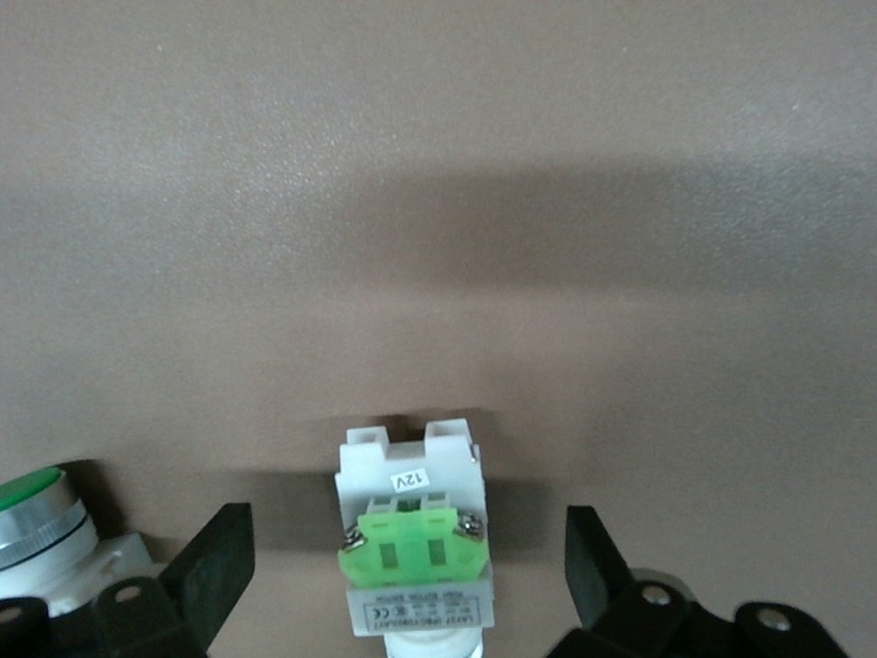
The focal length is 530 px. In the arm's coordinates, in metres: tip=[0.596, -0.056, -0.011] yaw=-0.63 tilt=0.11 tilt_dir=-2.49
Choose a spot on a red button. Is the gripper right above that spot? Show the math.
Red button: at (411, 550)
Going straight down, the gripper lands at: (409, 535)
Offset right in the picture ~ 0.004 m
Offset up in the picture ~ 0.017 m, after correcting for the viewing angle (in raw pixels, the point is below the landing spot)
Picture right, in the arm's axes = (cos(yaw), sin(yaw)) = (cos(-0.63), sin(-0.63)) = (0.808, -0.589)
Picture up, in the arm's axes = (-sin(yaw), cos(yaw)) = (0.589, 0.808)
Move = offset right * picture right + offset up * picture up = 0.004 * (0.808, -0.589) + 0.017 * (0.589, 0.808) = (0.013, 0.011) m
New position = tip + move = (0.596, -0.056) + (0.013, 0.011) = (0.609, -0.045) m
Distance to move = sqrt(0.013**2 + 0.011**2) = 0.017 m
Lined up (within 0.02 m)? 0.017 < 0.02, so yes
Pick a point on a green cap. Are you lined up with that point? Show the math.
Green cap: at (26, 487)
Going straight down, the gripper lands at: (409, 535)
Offset right in the picture ~ -0.103 m
Offset up in the picture ~ 0.026 m
Picture right, in the arm's axes = (cos(yaw), sin(yaw)) = (cos(-0.63), sin(-0.63)) = (0.808, -0.589)
Picture up, in the arm's axes = (-sin(yaw), cos(yaw)) = (0.589, 0.808)
Move = offset right * picture right + offset up * picture up = -0.103 * (0.808, -0.589) + 0.026 * (0.589, 0.808) = (-0.068, 0.082) m
New position = tip + move = (0.596, -0.056) + (-0.068, 0.082) = (0.528, 0.026) m
Distance to move = sqrt((-0.068)**2 + 0.082**2) = 0.107 m
Lined up (within 0.02 m)? 0.107 >= 0.02, so no
